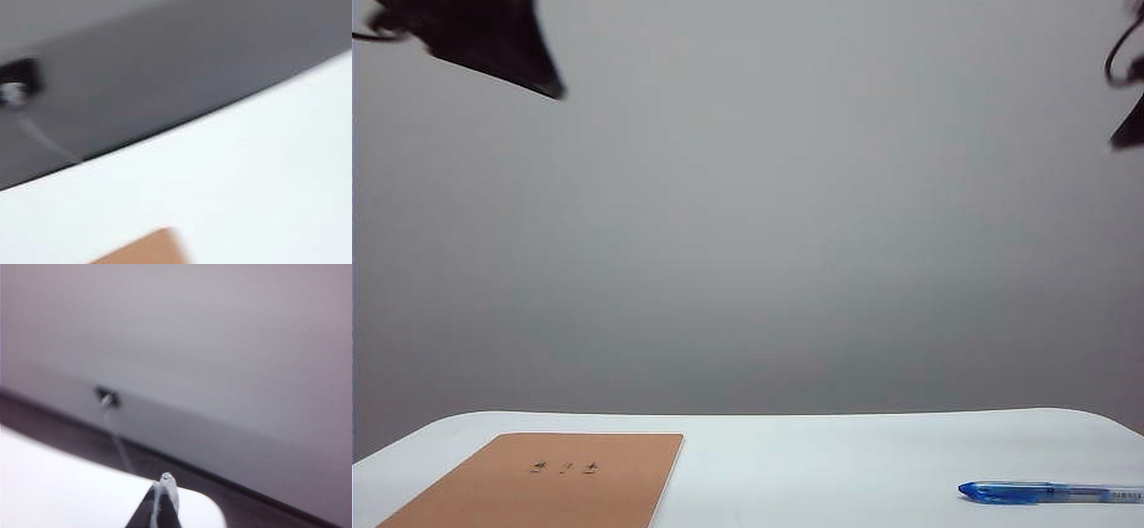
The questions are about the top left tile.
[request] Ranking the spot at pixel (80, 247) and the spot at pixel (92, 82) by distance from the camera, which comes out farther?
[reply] The more distant is the spot at pixel (92, 82).
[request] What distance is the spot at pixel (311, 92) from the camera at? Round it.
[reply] 49 cm or so.
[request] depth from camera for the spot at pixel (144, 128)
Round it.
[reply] Somewhere near 119 cm.
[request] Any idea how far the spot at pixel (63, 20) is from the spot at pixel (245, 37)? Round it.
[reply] ~36 cm
